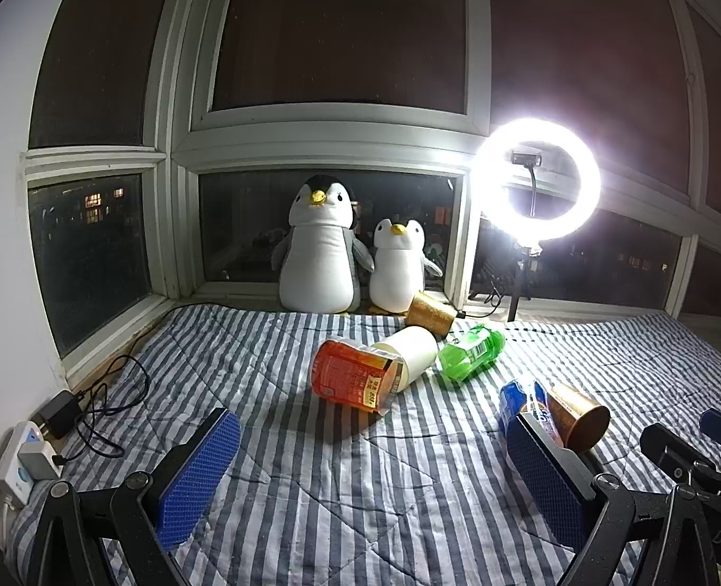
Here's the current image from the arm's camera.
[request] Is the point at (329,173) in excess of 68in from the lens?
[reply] no
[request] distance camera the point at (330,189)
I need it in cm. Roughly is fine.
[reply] about 63cm
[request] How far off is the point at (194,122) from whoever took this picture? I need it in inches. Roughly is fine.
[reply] about 25in
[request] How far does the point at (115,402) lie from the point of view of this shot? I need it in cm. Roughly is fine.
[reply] about 36cm
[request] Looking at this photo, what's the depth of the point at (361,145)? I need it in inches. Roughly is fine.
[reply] about 26in
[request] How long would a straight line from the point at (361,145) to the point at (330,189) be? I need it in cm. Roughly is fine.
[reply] about 13cm
